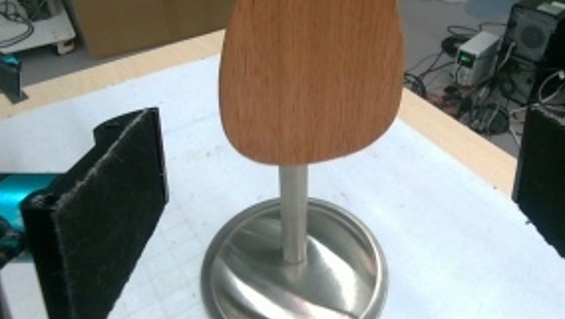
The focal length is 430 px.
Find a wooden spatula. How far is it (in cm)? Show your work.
Pixel: (311, 80)
Opposite edges: (231, 19), (396, 19)
Size in pixels = 396 − 231 = 165 px
True size ≈ 6.0 cm
Depth = focal length × true size / size in pixels = 430 × 6.0 / 165 = 15.6 cm
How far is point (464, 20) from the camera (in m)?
2.241
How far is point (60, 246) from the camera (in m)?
0.061
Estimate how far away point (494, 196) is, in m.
0.408
